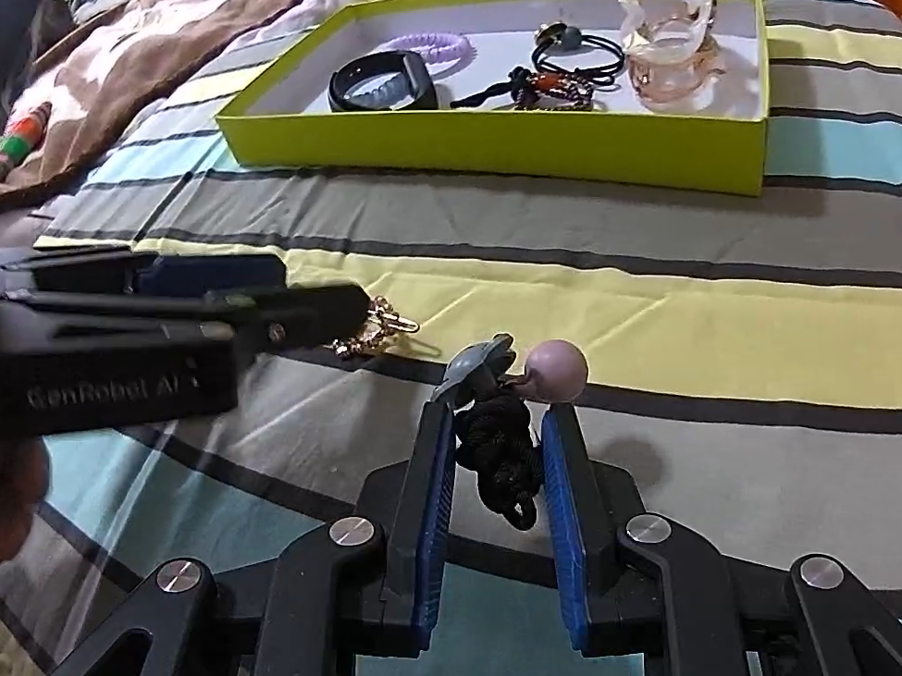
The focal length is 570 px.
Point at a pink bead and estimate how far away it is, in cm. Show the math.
Position in the image: (555, 374)
Endpoints: (543, 401), (568, 342)
Size in pixels = sqrt((568 - 543)^2 + (401 - 342)^2) = 64 px
Actual size ≈ 1.5 cm
Distance = focal length * actual size / size in pixels = 570 * 1.5 / 64 = 13.4 cm
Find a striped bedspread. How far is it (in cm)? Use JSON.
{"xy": [844, 361], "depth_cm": 14.4}
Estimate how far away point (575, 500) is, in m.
0.085
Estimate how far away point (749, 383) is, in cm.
14.9
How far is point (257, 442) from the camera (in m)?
0.173
